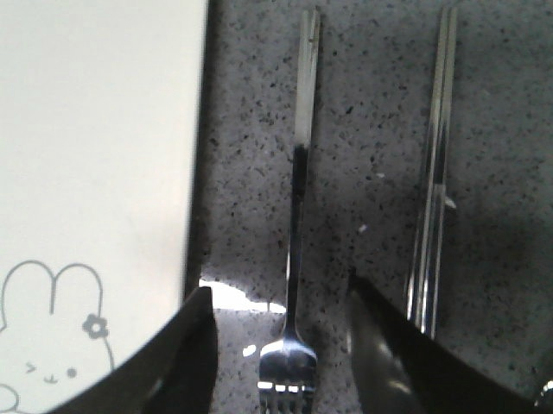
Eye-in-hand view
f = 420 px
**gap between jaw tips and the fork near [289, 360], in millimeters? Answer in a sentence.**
Distance from the claw tips to the fork near [289, 360] is estimated at 71 millimeters.

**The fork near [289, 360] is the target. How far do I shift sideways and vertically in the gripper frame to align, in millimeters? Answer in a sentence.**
The in-plane displacement from the gripper axis to the fork near [289, 360] amounts to 3 millimeters to the right and 55 millimeters down.

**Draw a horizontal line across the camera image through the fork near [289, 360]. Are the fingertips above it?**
Yes.

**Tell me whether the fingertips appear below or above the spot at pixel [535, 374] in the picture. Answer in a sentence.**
In the picture, the fingertips are above the spot at pixel [535, 374].

